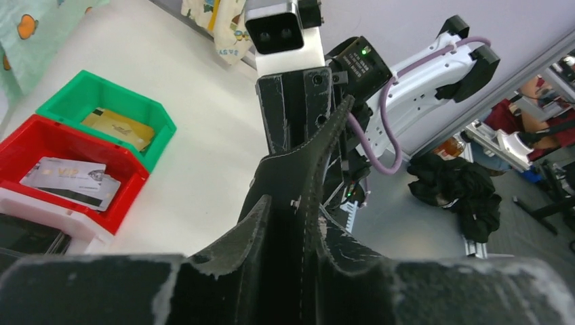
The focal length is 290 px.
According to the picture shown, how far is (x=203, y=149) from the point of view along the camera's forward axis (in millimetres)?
630

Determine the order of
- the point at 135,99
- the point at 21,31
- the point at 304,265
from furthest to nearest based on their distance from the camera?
1. the point at 135,99
2. the point at 21,31
3. the point at 304,265

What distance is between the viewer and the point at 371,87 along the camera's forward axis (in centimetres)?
30.9

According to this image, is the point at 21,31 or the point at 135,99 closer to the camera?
the point at 21,31

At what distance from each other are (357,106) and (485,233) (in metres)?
0.80

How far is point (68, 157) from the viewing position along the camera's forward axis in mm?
490

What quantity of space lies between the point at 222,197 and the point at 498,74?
29.61 inches

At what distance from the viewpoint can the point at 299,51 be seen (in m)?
0.24

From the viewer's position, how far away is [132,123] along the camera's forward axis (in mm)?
571

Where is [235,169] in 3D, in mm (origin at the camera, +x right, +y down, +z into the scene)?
(-123, 14, 640)

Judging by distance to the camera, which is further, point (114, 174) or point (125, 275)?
point (114, 174)

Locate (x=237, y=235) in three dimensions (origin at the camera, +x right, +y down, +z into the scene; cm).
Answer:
(-1.7, 2.3, 9.2)

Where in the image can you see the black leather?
(319, 156)

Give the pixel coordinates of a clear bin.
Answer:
(41,216)

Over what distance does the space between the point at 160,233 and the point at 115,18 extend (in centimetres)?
57.6

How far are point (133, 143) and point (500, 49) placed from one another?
0.86m

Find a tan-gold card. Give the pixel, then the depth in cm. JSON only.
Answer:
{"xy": [118, 126], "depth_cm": 55.2}

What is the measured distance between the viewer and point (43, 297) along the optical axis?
31 millimetres

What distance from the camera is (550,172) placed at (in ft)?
12.58

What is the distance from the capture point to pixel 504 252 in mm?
2507
